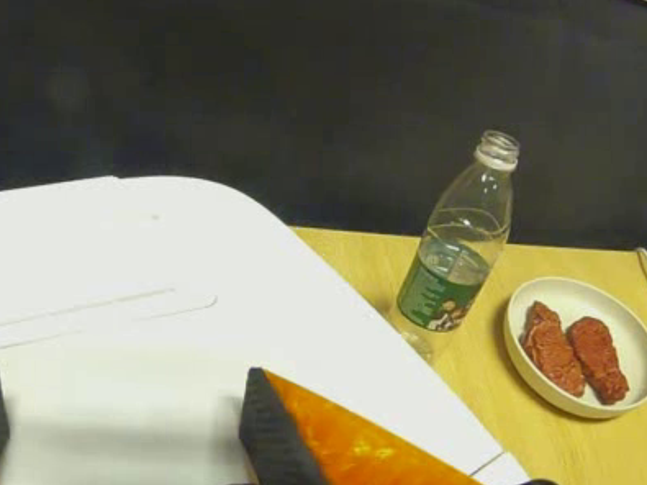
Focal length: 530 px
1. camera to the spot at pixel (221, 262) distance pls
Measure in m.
0.227 metres
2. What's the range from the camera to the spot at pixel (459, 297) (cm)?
39.9 centimetres
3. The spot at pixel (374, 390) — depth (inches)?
7.2 inches
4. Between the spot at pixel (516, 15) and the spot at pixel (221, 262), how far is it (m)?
0.500 metres
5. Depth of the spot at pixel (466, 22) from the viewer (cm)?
52.1 centimetres
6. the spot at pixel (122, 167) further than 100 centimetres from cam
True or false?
false
